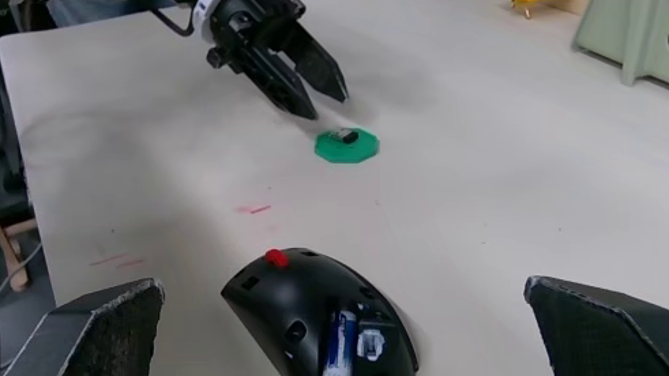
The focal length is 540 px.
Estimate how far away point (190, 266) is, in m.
0.311
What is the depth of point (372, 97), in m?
0.458
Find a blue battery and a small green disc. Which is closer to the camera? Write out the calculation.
Blue battery: at (342, 323), depth ≈ 23.2 cm
Small green disc: at (345, 146), depth ≈ 38.8 cm
Depths: 23.2 < 38.8
Answer: blue battery
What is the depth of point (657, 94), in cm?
42.3
